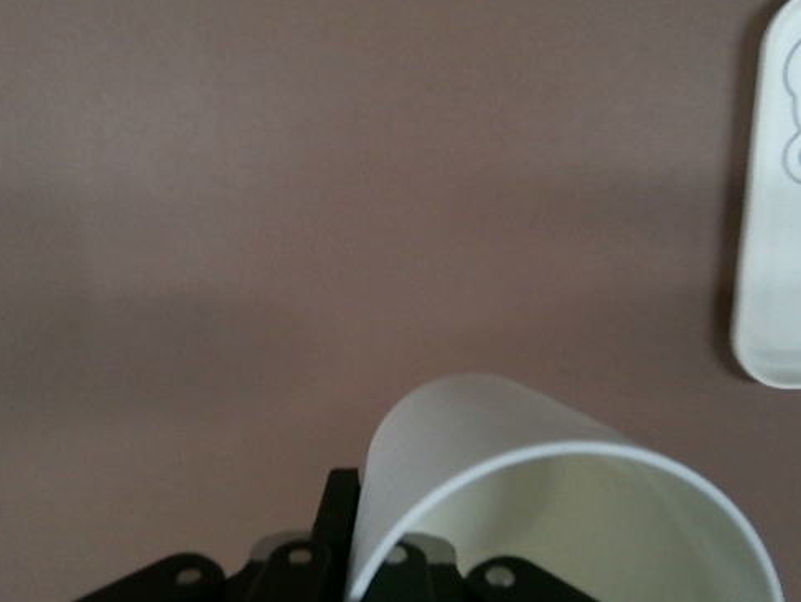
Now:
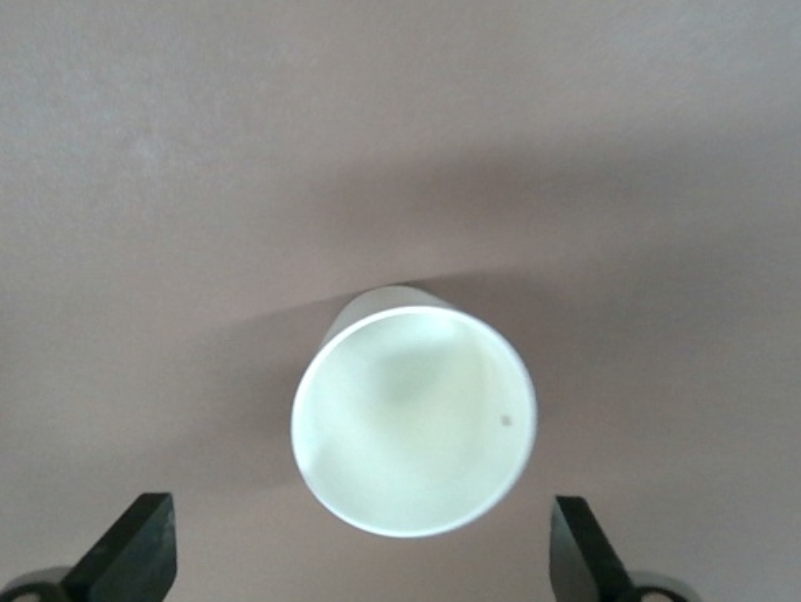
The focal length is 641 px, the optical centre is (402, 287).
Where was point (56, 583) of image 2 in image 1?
on the gripper
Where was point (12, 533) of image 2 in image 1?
out of view
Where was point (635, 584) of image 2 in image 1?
on the gripper
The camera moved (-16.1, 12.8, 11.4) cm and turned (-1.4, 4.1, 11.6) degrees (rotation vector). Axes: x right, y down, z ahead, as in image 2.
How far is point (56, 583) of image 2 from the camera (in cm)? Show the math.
Match in image 1: it moves with the camera, so can't triangulate
Depth ~ 11.6 cm
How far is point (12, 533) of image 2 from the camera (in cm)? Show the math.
Match in image 1: out of view, so can't triangulate
Depth ~ 27.8 cm
